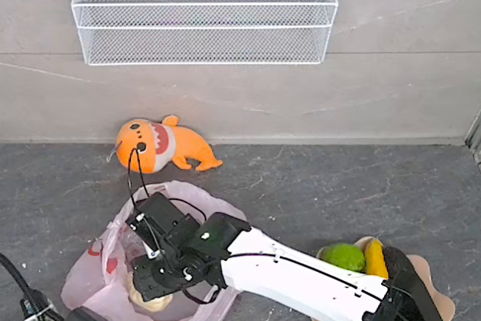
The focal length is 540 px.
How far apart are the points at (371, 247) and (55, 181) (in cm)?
66.2
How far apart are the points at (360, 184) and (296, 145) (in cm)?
16.8
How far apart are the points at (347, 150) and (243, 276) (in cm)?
70.3
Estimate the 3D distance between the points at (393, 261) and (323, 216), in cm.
20.1
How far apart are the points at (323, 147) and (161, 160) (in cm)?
37.8
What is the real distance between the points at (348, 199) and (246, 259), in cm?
59.6
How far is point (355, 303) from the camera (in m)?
0.540
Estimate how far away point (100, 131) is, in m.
1.239
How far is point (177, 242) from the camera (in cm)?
68.6
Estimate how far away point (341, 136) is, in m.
1.280
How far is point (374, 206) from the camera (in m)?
1.124
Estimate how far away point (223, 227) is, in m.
0.655
